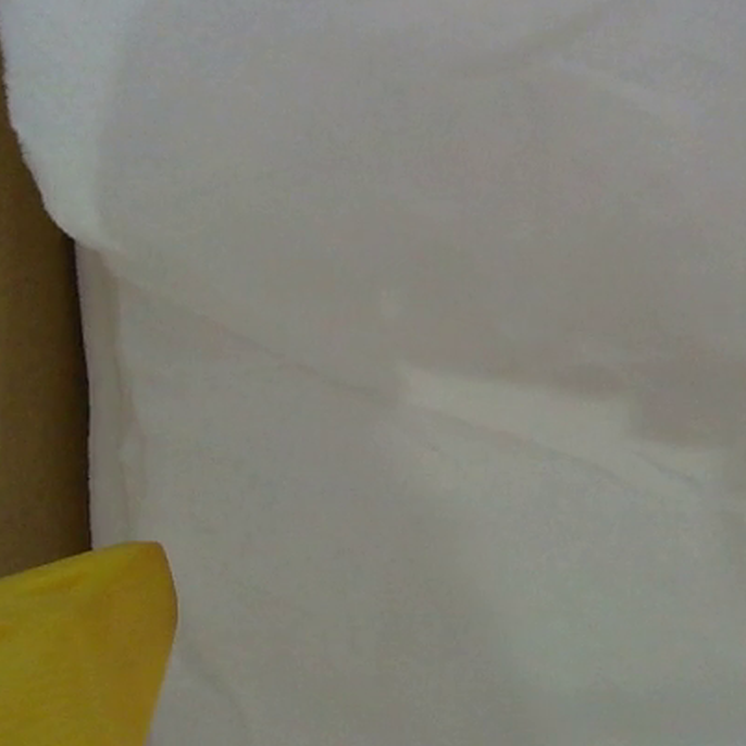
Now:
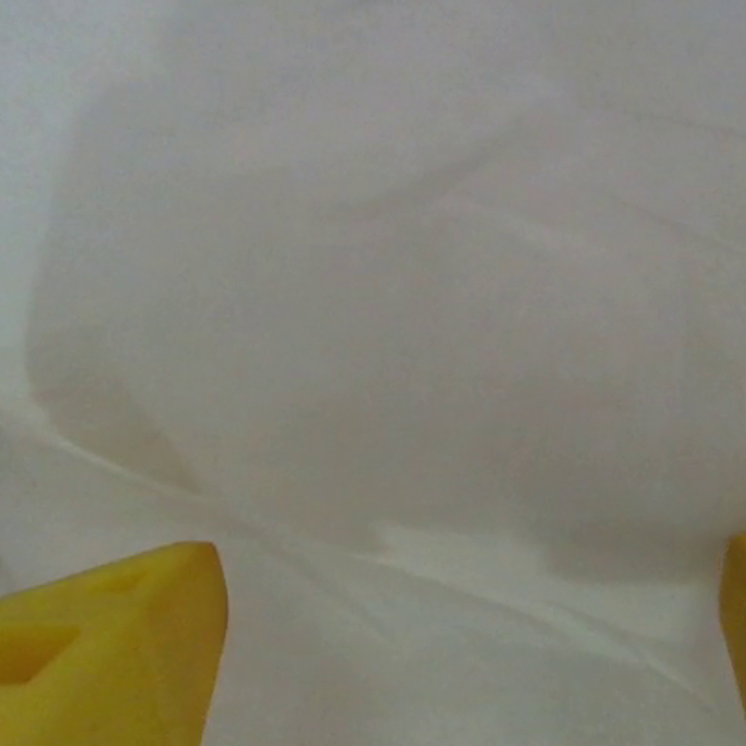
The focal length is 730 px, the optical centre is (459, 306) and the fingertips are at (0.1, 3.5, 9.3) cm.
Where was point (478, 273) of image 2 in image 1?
[577, 130]
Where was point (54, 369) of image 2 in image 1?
[194, 221]
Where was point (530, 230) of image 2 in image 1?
[625, 90]
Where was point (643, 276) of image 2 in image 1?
[724, 131]
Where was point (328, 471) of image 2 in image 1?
[436, 323]
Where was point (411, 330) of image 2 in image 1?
[516, 185]
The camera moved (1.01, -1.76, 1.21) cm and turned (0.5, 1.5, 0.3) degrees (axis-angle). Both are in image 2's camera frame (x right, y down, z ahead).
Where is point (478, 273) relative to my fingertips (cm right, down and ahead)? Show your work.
Same point in image 1: (577, 130)
Lens distortion: small
Without the rotation = (577, 130) rotated by (-0.5, -1.5, -0.3) degrees = (556, 137)
Disparity in y = 137 - 273 = -136 px
Pixels from centre = 137 - 306 = -169 px
Depth = (focal length × move down - pixels from centre × move ahead) / disparity = (730 × (-1.76) - (-169) × 1.21) / (-136) = (-1284.8 - (-204.49)) / (-136) = -1080.31 / (-136) = 7.9 cm
Right of the camera = (x - centre x) × depth / focal length = (478 - 459) × 7.9 / 730 = 0.2 cm
Down from the camera = (y - centre y) × depth / focal length = (273 - 306) × 7.9 / 730 = -0.4 cm
Offset = (right, down, depth) - fingertips = (0.2, -0.4, 7.9) - (0.1, 3.5, 9.3) = (0.1, -3.9, -1.4) cm
Would the fingertips close on that exact spot? no
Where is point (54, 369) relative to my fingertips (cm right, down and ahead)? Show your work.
Same point in image 1: (194, 221)
Lens distortion: small
Without the rotation = (194, 221) rotated by (-0.5, -1.5, -0.3) degrees = (172, 228)
Disparity in y = 228 - 369 = -141 px
Pixels from centre = 228 - 306 = -78 px
Depth = (focal length × move down - pixels from centre × move ahead) / disparity = (730 × (-1.76) - (-78) × 1.21) / (-141) = (-1284.8 - (-94.38)) / (-141) = -1190.42 / (-141) = 8.4 cm
Right of the camera = (x - centre x) × depth / focal length = (54 - 459) × 8.4 / 730 = -4.7 cm
Down from the camera = (y - centre y) × depth / focal length = (369 - 306) × 8.4 / 730 = 0.7 cm
Offset = (right, down, depth) - fingertips = (-4.7, 0.7, 8.4) - (0.1, 3.5, 9.3) = (-4.8, -2.8, -0.9) cm
Would the fingertips close on that exact spot? no
